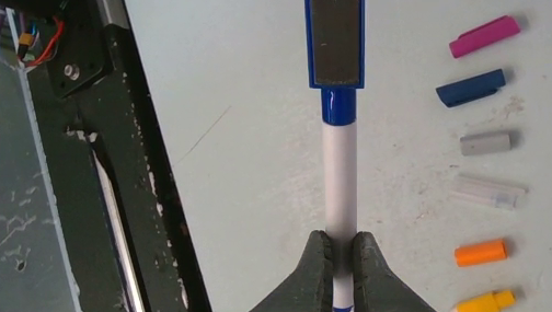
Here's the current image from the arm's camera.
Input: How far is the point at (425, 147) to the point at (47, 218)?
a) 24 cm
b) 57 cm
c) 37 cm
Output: c)
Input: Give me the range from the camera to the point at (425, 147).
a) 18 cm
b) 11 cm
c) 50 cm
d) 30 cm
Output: d)
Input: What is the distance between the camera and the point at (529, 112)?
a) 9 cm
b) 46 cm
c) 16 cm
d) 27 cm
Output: d)
